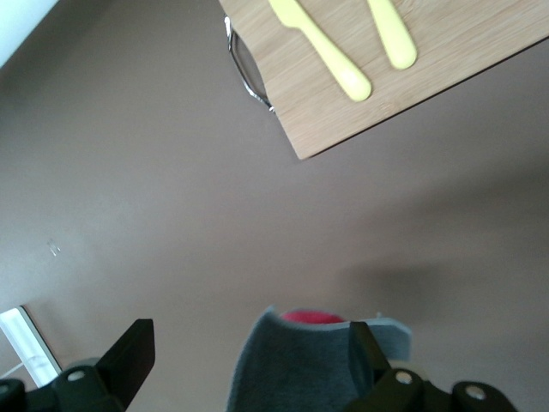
> Looking at this photo, is pixel (x=189, y=107) or the grey cloth @ (x=300, y=365) farther from where the picture was taken?
pixel (x=189, y=107)
> which is deeper pixel (x=421, y=48) or pixel (x=271, y=267)
pixel (x=271, y=267)
> Tell me which of pixel (x=283, y=302) and pixel (x=133, y=393) is more distant from the lens.
pixel (x=283, y=302)
> farther from camera: pixel (x=227, y=93) than pixel (x=33, y=89)?
no
> Report the point-to-point distance between pixel (x=421, y=48) and the grey cloth @ (x=300, y=365). [millimeters] Number only.
281
